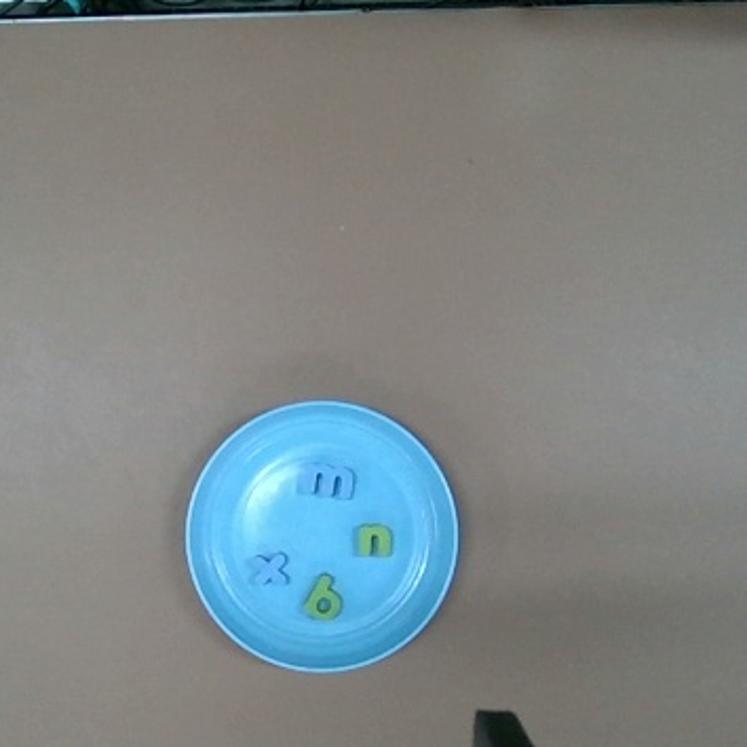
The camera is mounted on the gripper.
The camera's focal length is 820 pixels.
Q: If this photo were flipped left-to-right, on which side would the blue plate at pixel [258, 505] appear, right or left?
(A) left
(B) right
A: (B) right
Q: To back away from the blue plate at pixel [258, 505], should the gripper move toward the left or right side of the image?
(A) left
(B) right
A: (B) right
